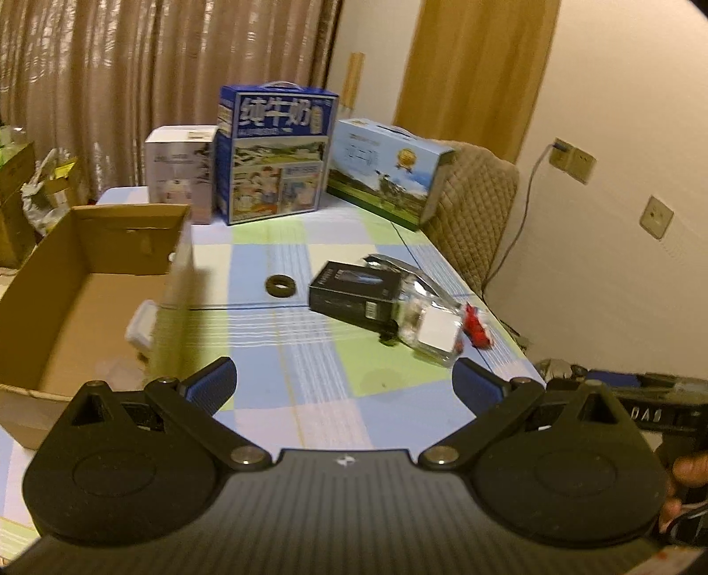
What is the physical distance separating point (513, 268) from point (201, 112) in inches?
60.11

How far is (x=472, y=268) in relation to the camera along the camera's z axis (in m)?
1.139

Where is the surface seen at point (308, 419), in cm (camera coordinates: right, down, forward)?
(-4.3, 16.0, 35.1)

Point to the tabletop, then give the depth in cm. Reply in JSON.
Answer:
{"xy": [310, 248], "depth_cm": 64.2}

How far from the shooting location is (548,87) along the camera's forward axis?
812 mm

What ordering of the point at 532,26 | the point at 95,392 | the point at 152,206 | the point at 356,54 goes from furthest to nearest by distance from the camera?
the point at 356,54 → the point at 532,26 → the point at 152,206 → the point at 95,392

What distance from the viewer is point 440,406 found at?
395 millimetres

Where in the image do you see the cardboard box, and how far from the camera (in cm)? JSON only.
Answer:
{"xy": [80, 292], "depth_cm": 40.7}

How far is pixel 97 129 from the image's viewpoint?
1.172 meters

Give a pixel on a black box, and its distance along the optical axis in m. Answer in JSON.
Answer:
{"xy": [354, 290], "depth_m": 0.471}

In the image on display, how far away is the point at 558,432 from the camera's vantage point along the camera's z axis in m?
0.059

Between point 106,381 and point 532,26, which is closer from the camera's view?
point 106,381

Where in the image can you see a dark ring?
(280, 285)

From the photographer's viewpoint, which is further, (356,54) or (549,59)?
(356,54)

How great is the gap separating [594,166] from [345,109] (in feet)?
2.938

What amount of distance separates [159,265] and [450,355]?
47.1 cm

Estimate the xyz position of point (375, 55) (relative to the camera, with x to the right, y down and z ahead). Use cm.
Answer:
(9.6, -73.1, 89.5)

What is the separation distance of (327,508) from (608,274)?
1.006 meters

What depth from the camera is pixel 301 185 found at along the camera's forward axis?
2.294ft

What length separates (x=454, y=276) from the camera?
2.166ft

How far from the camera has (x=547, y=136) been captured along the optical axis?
0.867 meters
